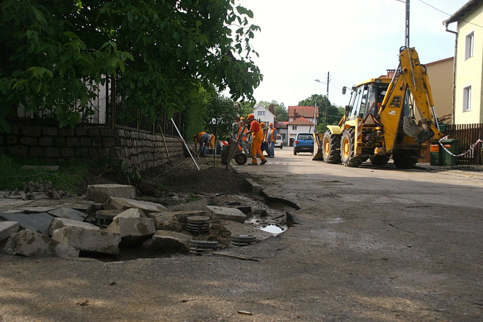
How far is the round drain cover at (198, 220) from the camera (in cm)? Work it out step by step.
Edge pixels: (187, 219), (209, 219)
True size ≈ 22.5 cm
Size in the image = 209 − 187 = 22 px
Focal length ≈ 410 px
Distance from the camera = focal length × true size ÷ size in the image = 410 × 22.5 ÷ 22 = 419.3 cm
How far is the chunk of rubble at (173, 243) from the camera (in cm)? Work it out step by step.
Edge pixels: (151, 239), (189, 245)
True size ≈ 32.8 cm
Size in the image = √((189 − 151)² + (245 − 239)²) = 38 px
Distance from the camera = focal length × true size ÷ size in the image = 410 × 32.8 ÷ 38 = 353.9 cm
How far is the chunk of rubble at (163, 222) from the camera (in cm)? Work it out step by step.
Edge pixels: (149, 214), (181, 229)
True size ≈ 35.1 cm
Size in the image = √((181 − 149)² + (229 − 214)²) = 35 px
Distance from the camera = focal length × true size ÷ size in the image = 410 × 35.1 ÷ 35 = 411.2 cm
